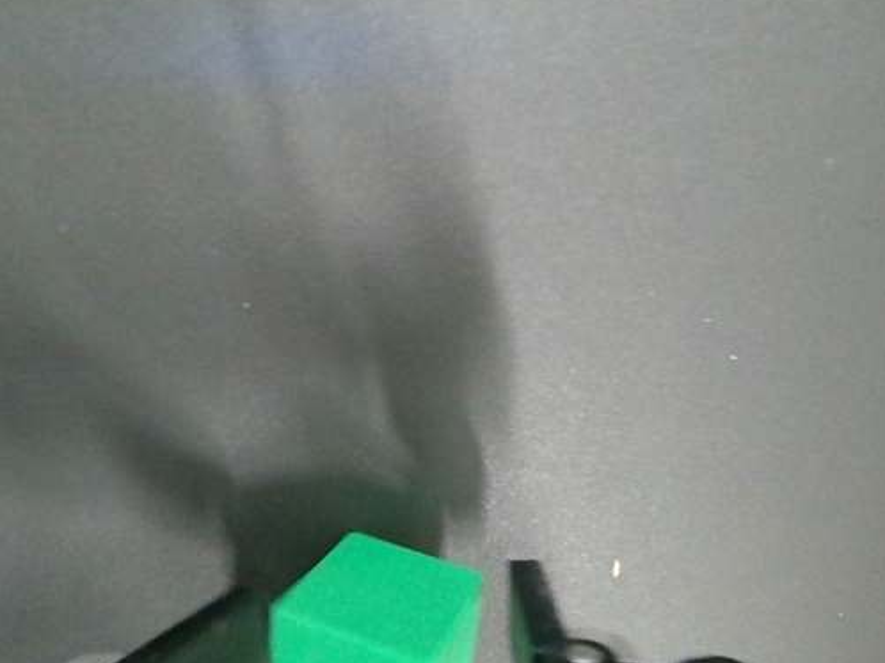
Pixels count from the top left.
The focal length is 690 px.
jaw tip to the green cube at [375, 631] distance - 3.6 cm
